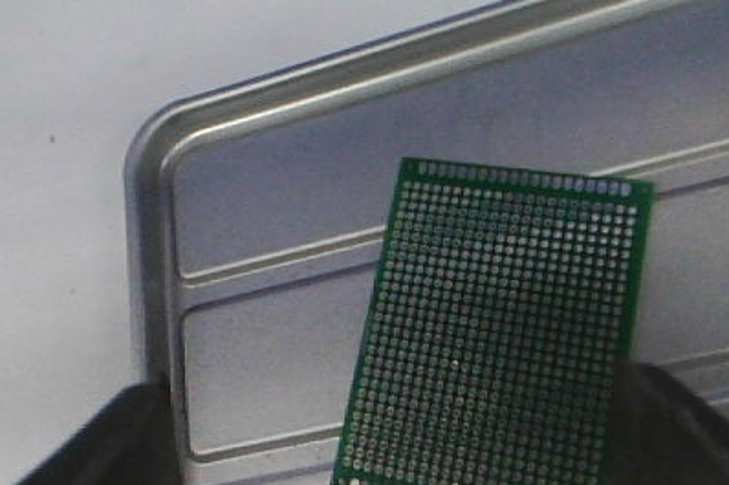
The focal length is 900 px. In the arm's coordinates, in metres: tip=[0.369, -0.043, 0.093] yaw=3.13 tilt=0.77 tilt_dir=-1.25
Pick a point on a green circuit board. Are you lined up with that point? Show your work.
Green circuit board: pixel (508, 279)
Where the gripper would land if lowered straight down: (516, 476)
Gap right in the picture ≈ 0.001 m
Gap up in the picture ≈ 0.043 m
Picture right, in the arm's axes = (cos(yaw), sin(yaw)) = (cos(3.13), sin(3.13)) = (-1.000, 0.012)
Picture up, in the arm's axes = (-sin(yaw), cos(yaw)) = (-0.012, -1.000)
Move = gap right · picture right + gap up · picture up = 0.001 · (-1.000, 0.012) + 0.043 · (-0.012, -1.000) = (-0.002, -0.043) m
New position = tip + move = (0.369, -0.043) + (-0.002, -0.043) = (0.367, -0.086) m
Distance to move = √((-0.002)² + (-0.043)²) = 0.043 m
Lined up (within 0.02 m)? 0.043 ≥ 0.02, so no
